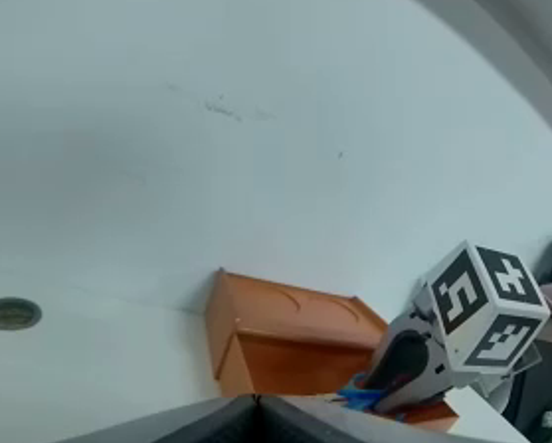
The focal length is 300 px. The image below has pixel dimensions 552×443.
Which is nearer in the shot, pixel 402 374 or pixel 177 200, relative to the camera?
pixel 402 374

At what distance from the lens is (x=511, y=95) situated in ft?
1.82

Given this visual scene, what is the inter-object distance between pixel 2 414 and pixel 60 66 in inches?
15.88

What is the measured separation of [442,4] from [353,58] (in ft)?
0.81

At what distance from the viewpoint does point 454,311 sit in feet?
0.67

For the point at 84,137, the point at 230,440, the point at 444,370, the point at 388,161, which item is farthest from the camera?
the point at 388,161

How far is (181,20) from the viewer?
353 mm

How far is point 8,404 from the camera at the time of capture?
0.18 m

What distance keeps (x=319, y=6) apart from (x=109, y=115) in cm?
33.8

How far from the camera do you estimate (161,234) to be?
0.40m

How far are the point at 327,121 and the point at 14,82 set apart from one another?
0.44m

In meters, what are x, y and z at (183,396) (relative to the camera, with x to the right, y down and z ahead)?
(-0.099, 0.187, 0.278)

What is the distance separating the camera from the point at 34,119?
0.32 meters

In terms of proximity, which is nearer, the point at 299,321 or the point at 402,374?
the point at 402,374

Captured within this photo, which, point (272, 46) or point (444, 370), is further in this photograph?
point (272, 46)

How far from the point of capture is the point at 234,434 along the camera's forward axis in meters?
0.08

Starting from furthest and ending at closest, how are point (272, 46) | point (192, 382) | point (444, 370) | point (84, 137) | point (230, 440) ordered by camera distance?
point (272, 46) > point (84, 137) > point (192, 382) > point (444, 370) > point (230, 440)

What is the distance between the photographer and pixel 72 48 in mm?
318

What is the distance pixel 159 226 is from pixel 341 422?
371 millimetres

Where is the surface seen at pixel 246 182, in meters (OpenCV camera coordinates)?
(-0.042, -0.056, 0.423)

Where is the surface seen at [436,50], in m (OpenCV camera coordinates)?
(0.288, -0.311, 0.476)

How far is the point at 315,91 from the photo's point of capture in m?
0.43

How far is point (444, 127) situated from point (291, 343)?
46.5 cm
